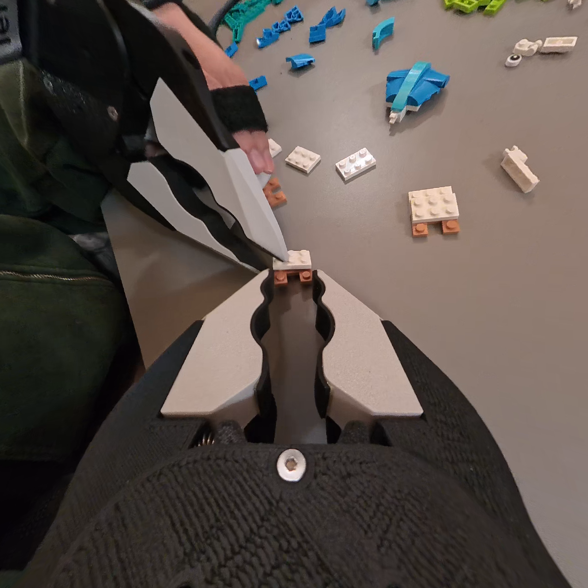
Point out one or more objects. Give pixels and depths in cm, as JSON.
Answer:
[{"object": "grey table", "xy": [382, 286], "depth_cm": 14.6}, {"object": "brown notched plate", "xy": [306, 277], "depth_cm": 15.1}, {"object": "small white studded plate", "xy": [294, 258], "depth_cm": 15.3}]

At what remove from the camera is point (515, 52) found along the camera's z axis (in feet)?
0.57

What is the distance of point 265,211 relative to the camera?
5.42 inches

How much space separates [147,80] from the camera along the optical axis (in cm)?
11.5

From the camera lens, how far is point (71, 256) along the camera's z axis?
0.915 ft

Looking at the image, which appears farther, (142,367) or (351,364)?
(142,367)

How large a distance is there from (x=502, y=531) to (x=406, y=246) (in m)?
0.13

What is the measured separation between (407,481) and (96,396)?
0.953 ft

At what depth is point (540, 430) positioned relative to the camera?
10.6cm

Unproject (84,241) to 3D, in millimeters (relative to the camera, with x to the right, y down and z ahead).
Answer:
(-285, -71, 336)

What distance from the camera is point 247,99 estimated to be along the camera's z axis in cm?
14.1

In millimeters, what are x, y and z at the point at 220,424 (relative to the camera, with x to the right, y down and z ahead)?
(-18, 32, 61)

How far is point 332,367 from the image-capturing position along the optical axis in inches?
3.00

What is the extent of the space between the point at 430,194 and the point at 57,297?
332 millimetres

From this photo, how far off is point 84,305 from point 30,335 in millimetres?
55

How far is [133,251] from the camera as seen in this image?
0.22m

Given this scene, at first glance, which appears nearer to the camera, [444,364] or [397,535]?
[397,535]

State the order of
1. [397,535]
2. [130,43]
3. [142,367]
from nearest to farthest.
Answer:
[397,535]
[130,43]
[142,367]
